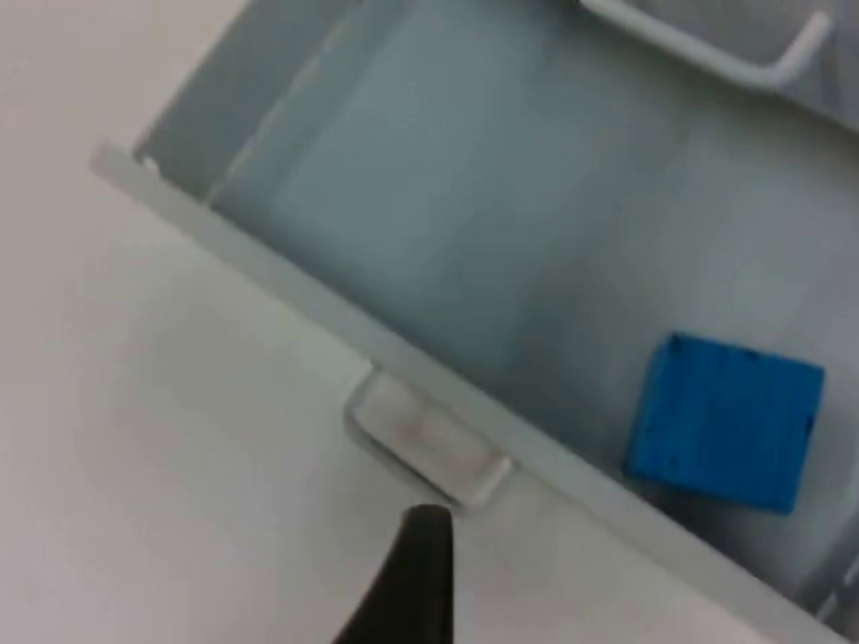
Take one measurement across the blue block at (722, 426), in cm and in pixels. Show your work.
True size ~ 5.3 cm
Endpoints: (705, 495), (742, 348)
Size in pixels = sqrt((742 - 705)**2 + (495 - 348)**2) = 152 px
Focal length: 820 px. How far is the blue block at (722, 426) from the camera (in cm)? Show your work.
Depth = focal length * true size / size in pixels = 820 * 5.3 / 152 = 28.6 cm
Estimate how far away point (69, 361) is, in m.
0.355
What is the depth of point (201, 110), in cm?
32.0
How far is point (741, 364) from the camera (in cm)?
28.6
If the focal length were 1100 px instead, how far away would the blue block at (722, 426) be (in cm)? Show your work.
Depth = focal length * true size / size in pixels = 1100 * 5.3 / 152 = 38.4 cm
